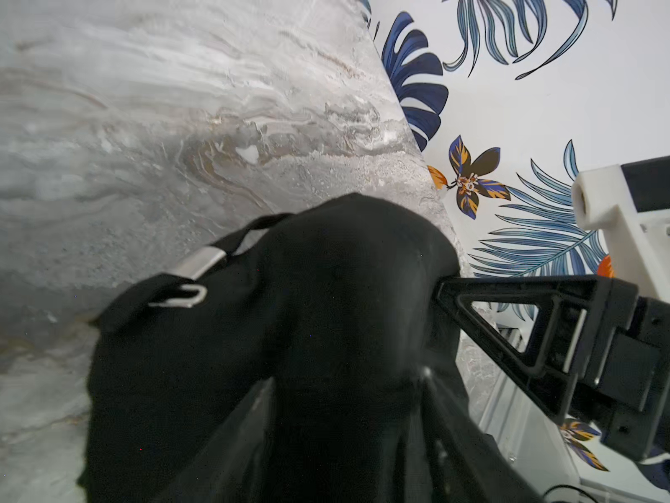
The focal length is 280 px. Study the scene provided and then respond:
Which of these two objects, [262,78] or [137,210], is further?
[262,78]

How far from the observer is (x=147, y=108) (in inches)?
8.65

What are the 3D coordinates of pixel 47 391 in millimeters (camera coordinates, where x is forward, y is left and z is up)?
(162, 153, -70)

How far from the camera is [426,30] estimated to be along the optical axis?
45.0 cm

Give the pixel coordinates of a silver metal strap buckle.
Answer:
(202,260)

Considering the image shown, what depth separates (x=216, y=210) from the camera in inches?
9.23

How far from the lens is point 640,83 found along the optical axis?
0.306 m

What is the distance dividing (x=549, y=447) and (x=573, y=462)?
0.103m

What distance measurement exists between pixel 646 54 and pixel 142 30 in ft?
1.716

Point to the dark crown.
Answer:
[325, 304]

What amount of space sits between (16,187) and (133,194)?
5.4cm

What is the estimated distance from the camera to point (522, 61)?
0.376 meters

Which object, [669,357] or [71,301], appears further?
[71,301]

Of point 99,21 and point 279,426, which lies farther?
point 99,21

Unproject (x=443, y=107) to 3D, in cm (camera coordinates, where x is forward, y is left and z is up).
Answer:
(47.4, -19.1, 23.7)

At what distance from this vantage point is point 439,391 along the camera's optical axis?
0.088 m

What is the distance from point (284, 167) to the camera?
283 mm

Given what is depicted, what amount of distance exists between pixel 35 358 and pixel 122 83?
178 millimetres

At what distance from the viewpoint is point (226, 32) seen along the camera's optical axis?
276 mm
